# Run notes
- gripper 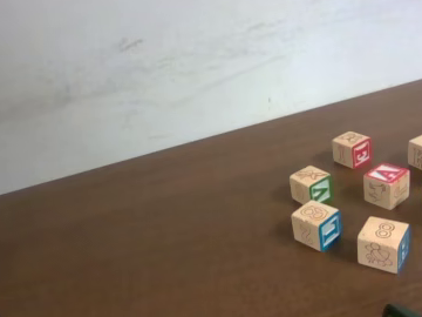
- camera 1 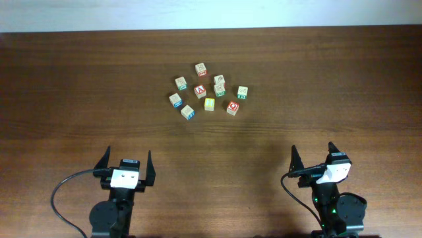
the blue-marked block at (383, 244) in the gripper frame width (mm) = 40
